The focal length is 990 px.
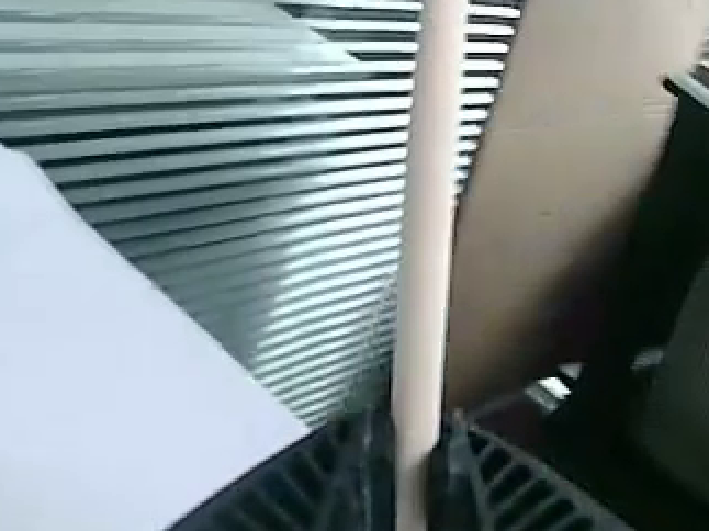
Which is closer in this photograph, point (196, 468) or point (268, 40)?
point (196, 468)

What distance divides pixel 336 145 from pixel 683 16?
1.401ft

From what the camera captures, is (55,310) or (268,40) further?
(268,40)

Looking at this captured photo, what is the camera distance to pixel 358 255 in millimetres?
1065

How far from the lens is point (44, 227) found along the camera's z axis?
63.3cm

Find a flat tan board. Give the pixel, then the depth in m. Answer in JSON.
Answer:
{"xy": [574, 119], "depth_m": 1.025}

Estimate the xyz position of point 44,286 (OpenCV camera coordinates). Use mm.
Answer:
(-178, 12, 590)

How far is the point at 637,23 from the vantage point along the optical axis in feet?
3.353

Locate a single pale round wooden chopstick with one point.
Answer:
(433, 73)

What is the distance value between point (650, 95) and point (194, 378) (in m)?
0.732

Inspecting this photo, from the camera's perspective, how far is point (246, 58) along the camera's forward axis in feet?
2.721

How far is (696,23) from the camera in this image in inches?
43.28

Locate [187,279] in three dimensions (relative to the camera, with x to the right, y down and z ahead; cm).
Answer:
(-15.2, 1.3, 92.1)

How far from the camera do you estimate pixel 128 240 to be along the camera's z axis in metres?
0.850

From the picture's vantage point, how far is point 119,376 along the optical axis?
0.548 m

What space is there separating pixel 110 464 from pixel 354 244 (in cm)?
58.3

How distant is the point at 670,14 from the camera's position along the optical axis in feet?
3.470

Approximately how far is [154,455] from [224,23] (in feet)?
1.335

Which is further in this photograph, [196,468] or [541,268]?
[541,268]
